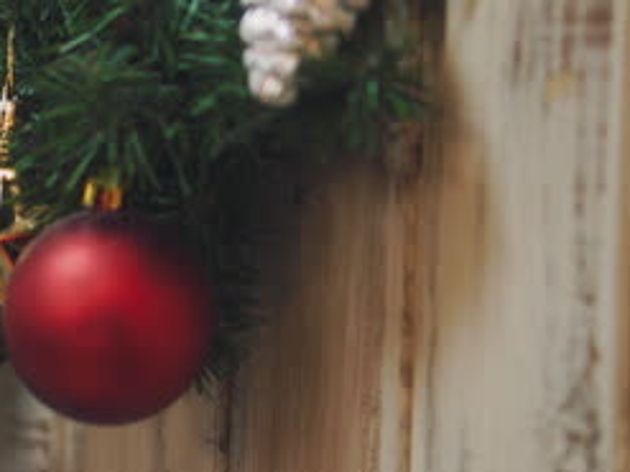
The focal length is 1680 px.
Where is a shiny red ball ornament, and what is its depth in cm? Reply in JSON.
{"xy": [108, 317], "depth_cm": 45.3}
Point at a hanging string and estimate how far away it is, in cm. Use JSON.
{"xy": [6, 108], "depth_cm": 51.4}
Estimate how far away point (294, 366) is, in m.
0.51
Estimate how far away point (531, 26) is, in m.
0.45
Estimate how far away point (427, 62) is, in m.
0.47
